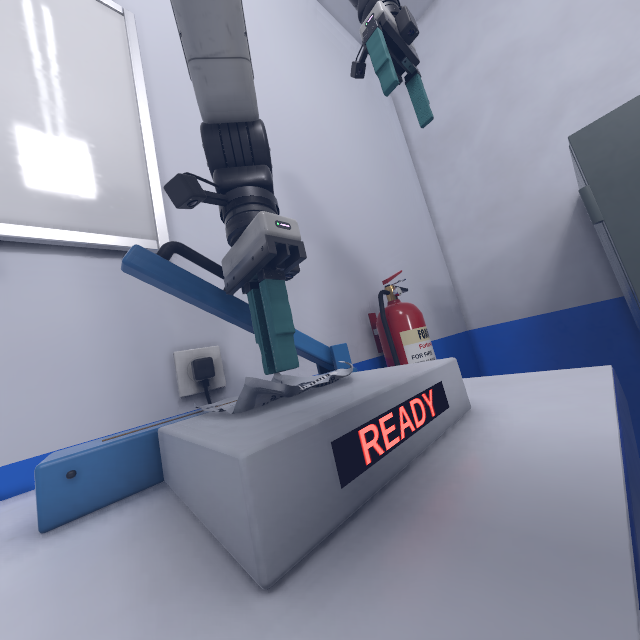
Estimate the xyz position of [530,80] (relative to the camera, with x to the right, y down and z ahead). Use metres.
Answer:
(0.948, -1.078, 1.146)

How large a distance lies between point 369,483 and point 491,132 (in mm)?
1734

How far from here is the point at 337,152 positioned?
1.038m

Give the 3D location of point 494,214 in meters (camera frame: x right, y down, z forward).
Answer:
(0.880, -0.532, 1.283)

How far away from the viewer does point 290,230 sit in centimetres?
26.2

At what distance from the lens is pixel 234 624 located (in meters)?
0.084

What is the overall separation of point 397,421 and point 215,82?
0.354 metres

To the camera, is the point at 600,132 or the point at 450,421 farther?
the point at 600,132

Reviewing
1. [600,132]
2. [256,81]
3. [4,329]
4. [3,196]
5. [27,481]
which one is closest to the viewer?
[27,481]

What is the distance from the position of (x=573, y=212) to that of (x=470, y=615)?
1538 mm

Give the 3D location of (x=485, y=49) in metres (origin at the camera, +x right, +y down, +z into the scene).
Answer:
(0.819, -1.339, 1.259)

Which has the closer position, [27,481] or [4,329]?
[27,481]

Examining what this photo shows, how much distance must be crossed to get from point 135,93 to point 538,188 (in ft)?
4.979

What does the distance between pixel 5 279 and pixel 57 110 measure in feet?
1.058

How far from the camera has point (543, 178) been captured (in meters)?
1.138

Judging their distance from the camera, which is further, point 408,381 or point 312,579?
point 408,381

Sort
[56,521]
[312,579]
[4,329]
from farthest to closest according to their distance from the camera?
[4,329]
[56,521]
[312,579]

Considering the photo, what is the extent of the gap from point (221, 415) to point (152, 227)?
1.478 feet

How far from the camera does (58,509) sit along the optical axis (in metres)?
0.194

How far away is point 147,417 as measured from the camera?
42.5cm

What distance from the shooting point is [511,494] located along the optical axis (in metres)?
0.114

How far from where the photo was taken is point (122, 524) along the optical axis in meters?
0.174

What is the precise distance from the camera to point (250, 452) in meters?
0.102
